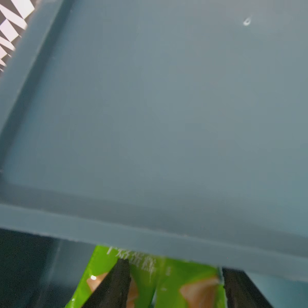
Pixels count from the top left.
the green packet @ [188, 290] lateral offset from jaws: 1.3 cm to the right
